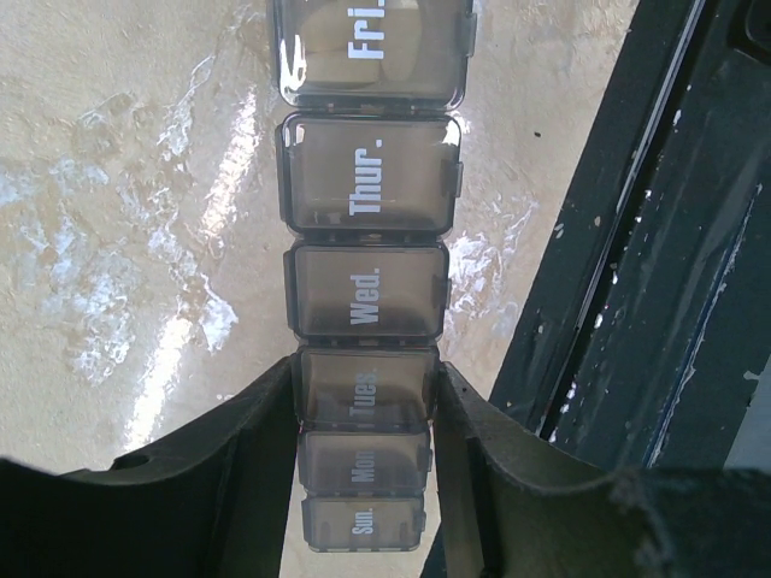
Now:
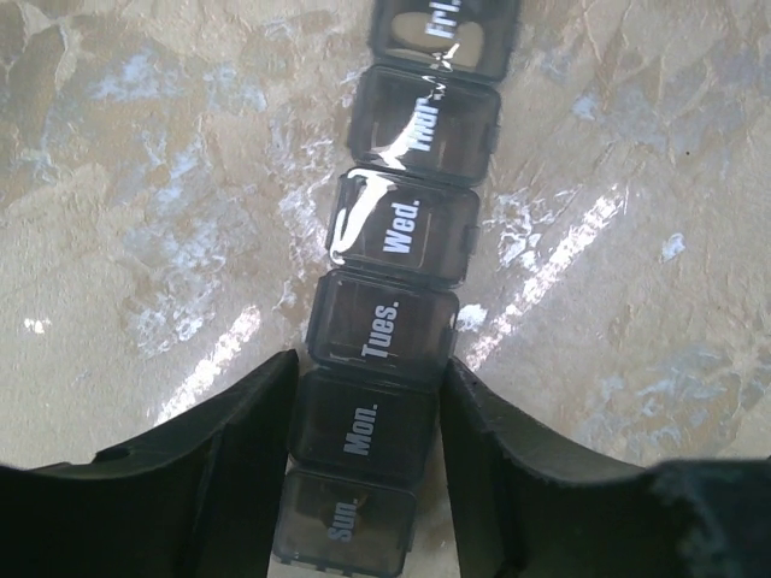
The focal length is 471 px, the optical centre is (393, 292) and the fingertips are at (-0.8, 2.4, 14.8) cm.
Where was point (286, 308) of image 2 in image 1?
[184, 314]
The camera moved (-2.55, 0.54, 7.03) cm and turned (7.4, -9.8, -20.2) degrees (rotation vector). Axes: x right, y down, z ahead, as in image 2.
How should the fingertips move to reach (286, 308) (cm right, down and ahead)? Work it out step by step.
Same point in image 1: (184, 314)
Lens distortion: small, but there's too little parallax to triangulate reliably
Depth by eye ≈ 15.1 cm
Right of the camera = (x − centre x) × depth ÷ focal length = (286 − 393) × 15.1 ÷ 471 = -3.4 cm
Down from the camera = (y − centre y) × depth ÷ focal length = (308 − 292) × 15.1 ÷ 471 = 0.5 cm
From the fingertips = (right, down, depth) − fingertips = (-3.4, 0.5, 15.1) − (-0.8, 2.4, 14.8) = (-2.6, -1.9, 0.3) cm
Would closing now pinch that exact spot? no
